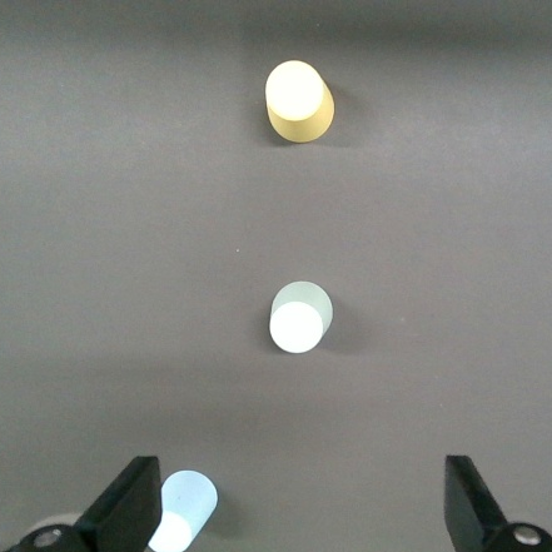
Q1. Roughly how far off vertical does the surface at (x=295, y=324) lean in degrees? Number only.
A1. 87

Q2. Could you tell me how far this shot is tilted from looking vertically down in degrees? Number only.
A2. 10

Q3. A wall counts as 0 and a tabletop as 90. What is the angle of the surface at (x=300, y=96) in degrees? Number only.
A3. 78

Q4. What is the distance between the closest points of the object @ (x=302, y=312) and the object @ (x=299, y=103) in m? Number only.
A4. 0.158

